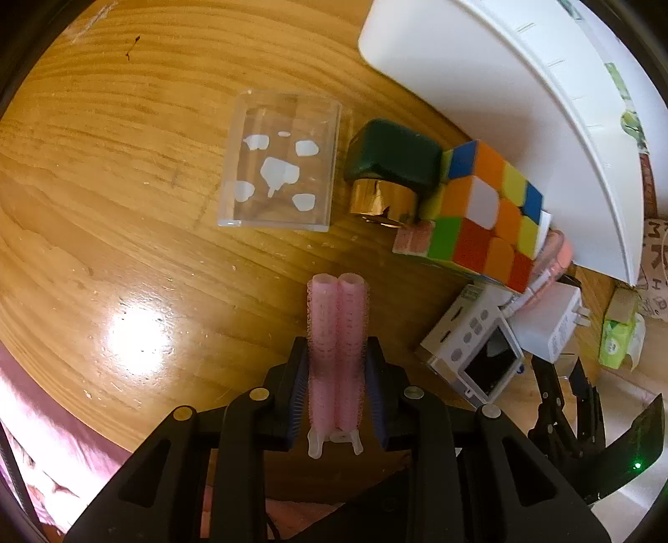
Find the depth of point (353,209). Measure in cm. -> 11.3 cm, roughly.
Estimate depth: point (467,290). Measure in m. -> 0.143 m.
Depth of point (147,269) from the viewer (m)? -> 0.111 m or so.
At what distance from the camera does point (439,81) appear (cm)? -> 9.8 cm or so.
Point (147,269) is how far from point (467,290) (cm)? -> Close to 18.6 cm.
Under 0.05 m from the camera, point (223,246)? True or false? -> false
